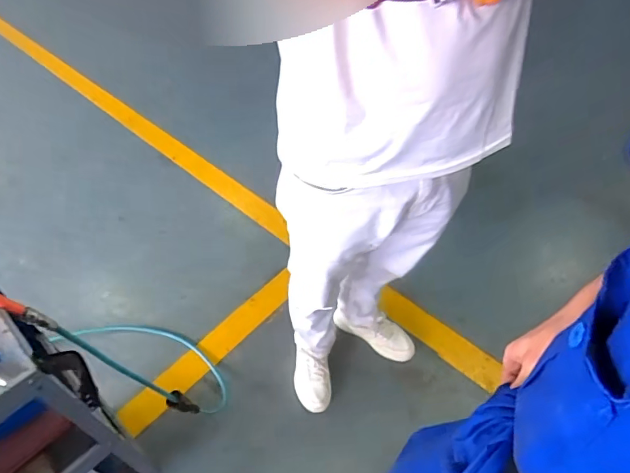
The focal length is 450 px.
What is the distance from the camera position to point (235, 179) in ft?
6.79

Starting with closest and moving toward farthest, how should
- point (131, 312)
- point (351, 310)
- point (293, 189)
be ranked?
point (293, 189) < point (351, 310) < point (131, 312)

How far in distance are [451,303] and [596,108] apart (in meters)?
1.02

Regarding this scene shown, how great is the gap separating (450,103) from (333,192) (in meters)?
0.21

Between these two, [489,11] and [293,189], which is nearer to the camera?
[489,11]

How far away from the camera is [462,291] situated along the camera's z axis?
1.93m

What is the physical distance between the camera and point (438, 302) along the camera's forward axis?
191.5 cm

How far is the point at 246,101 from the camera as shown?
1.76m

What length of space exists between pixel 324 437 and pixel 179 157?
1.44 metres

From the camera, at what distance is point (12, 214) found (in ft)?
6.71

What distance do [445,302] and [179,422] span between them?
44.95 inches

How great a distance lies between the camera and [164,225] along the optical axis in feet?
6.17

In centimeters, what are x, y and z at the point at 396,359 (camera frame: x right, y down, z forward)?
(25.9, 40.5, 147.7)

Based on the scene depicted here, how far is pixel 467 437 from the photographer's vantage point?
441 mm

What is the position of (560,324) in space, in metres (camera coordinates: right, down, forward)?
(0.242, 0.089, 0.471)

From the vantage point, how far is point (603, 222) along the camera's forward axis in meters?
2.06

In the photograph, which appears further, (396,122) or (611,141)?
(611,141)

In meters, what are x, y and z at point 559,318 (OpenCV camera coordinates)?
(0.242, 0.084, 0.472)

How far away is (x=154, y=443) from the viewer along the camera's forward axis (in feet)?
4.14

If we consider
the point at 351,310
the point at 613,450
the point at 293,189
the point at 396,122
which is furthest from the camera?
the point at 351,310

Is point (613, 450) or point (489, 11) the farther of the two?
point (489, 11)

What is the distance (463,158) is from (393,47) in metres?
0.22

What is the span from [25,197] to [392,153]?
2043 mm
